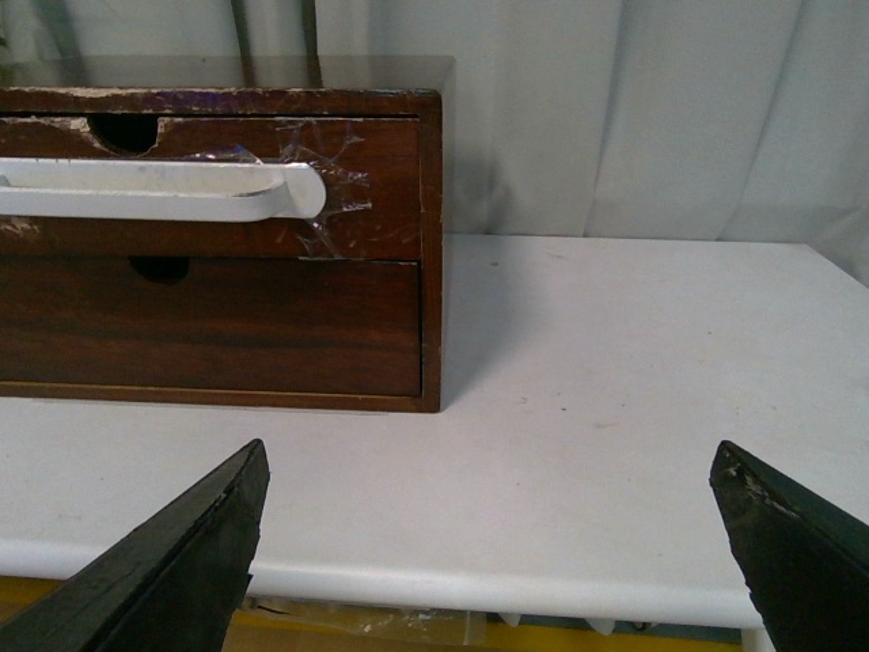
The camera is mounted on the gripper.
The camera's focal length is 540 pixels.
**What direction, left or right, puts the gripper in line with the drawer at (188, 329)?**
left

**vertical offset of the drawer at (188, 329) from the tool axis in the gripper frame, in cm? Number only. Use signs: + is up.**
-10.7

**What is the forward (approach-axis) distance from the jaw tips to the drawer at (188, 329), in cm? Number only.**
23.3

